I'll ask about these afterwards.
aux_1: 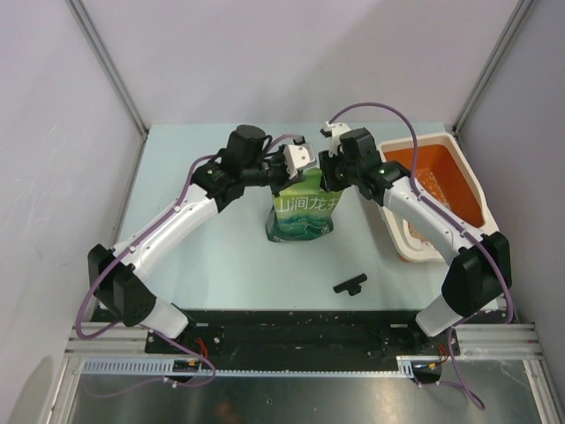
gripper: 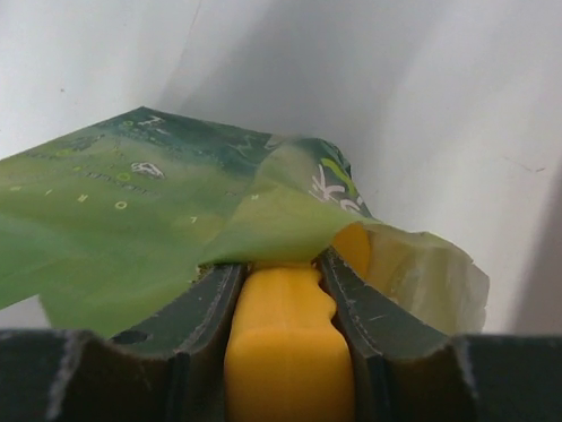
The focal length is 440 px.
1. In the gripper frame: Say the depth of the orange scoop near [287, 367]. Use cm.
7.6 cm
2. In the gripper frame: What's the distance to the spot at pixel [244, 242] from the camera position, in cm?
12.5 cm
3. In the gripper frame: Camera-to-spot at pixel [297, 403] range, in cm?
7.5 cm
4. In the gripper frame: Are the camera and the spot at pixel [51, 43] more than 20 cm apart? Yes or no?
yes
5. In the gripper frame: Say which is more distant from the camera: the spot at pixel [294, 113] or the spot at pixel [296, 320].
the spot at pixel [294, 113]
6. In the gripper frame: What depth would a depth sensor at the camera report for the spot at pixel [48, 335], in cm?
3.7 cm
